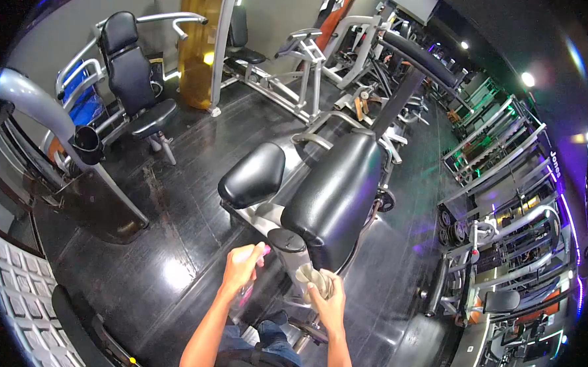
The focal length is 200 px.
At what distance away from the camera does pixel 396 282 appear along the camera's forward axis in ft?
5.40

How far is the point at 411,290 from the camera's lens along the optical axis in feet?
5.36

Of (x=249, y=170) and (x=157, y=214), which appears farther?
(x=157, y=214)

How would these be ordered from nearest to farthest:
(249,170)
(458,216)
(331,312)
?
(331,312) < (249,170) < (458,216)

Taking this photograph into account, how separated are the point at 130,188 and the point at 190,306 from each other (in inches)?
40.29

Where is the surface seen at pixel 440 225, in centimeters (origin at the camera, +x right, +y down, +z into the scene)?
(193.8, 53.9, 212.5)

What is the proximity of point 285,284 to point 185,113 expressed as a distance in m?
1.91

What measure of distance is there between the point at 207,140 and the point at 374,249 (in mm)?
1913

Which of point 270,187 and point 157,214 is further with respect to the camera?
point 157,214

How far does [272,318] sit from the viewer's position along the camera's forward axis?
115.9 cm

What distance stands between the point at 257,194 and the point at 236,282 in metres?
0.62

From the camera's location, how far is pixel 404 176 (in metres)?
2.46

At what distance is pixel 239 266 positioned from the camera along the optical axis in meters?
0.39

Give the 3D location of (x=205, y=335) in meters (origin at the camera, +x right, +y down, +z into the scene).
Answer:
(-0.178, 0.305, 0.291)

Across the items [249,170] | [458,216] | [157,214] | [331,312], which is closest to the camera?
[331,312]

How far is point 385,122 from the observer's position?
4.822 ft

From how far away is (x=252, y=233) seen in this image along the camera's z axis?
1401 millimetres

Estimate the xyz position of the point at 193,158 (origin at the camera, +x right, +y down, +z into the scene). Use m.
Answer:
(-0.870, -0.221, 1.594)

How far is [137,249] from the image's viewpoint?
3.578ft

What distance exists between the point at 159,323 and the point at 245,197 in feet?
3.52

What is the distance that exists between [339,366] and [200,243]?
4.061ft

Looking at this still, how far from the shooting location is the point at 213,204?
4.684 ft
